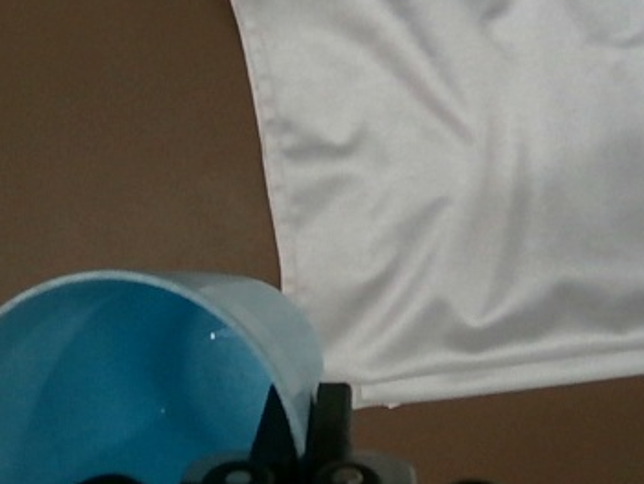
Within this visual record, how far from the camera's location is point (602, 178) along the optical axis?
444 millimetres

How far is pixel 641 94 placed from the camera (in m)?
0.435

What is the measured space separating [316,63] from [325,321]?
0.173m

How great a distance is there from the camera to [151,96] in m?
0.498

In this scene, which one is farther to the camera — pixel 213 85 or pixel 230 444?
pixel 213 85

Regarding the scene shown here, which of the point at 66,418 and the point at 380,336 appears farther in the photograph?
the point at 380,336

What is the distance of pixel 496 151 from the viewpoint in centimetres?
45.5

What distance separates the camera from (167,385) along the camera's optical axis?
0.728 ft

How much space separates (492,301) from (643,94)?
0.536 ft

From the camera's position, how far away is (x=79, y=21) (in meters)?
0.503

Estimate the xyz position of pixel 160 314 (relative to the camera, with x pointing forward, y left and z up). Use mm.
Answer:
(217, 48, -21)

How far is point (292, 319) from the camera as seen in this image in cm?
18.2

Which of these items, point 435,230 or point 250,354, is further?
point 435,230

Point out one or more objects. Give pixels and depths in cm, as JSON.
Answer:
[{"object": "blue cup", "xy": [101, 411], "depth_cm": 20.2}]

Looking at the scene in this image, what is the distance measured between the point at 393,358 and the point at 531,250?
114 millimetres

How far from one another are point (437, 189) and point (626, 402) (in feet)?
0.597

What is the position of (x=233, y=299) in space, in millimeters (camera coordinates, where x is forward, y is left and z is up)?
(156, 19, -12)

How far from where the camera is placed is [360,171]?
47.3 centimetres
